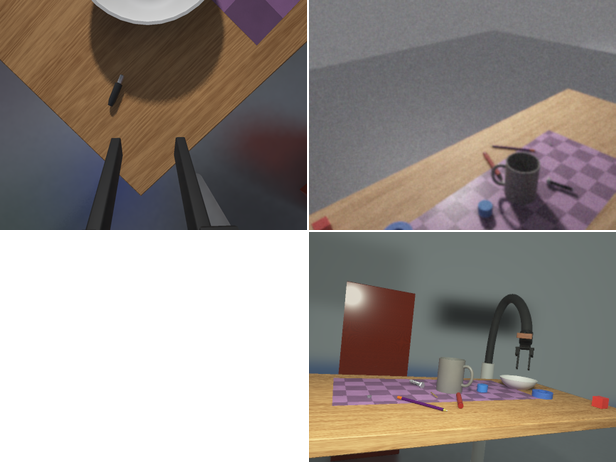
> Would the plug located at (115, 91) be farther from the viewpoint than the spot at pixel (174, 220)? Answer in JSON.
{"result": false}
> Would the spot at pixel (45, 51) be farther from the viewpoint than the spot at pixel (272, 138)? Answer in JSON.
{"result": false}
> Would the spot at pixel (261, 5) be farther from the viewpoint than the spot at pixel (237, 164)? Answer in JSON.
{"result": false}
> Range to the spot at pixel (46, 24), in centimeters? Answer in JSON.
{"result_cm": 19.3}
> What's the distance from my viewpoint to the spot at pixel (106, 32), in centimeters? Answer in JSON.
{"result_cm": 19.3}
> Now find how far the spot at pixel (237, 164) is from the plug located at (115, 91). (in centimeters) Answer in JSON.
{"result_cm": 112.3}
